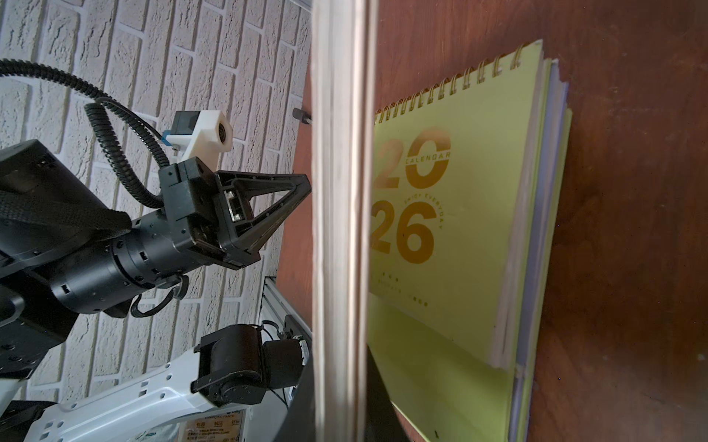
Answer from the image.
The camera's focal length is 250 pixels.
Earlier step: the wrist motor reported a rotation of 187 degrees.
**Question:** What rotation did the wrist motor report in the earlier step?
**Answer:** 187 degrees

**Question:** Quick one: depth of the spot at <256, 63>? Reply in plain English.
**Answer:** Looks like 63.9 centimetres.

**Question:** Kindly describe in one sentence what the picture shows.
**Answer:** The picture shows black and white robotic arm parts before a white brick wall, a pale vertical strip across the middle, and a yellow-green 2026 calendar on a reddish-brown wooden surface.

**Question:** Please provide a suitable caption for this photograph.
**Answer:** A robotic arm is positioned near a spiral-bound calendar on a wooden surface.

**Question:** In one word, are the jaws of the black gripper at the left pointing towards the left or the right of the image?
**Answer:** Right

**Question:** Pick the nearer of the spot at <162, 335> and the lime green calendar at <460, 214>. Reply in plain English.
**Answer:** the lime green calendar at <460, 214>

**Question:** how far is the lime green calendar at <460, 214> from the spot at <192, 409> in real life
Reply in plain English.
**Answer:** I'd say 39.0 centimetres.

**Question:** Who's closer to the camera, the spot at <427, 304> or the spot at <192, 409>? Reply in plain English.
**Answer:** The spot at <427, 304>, I think.

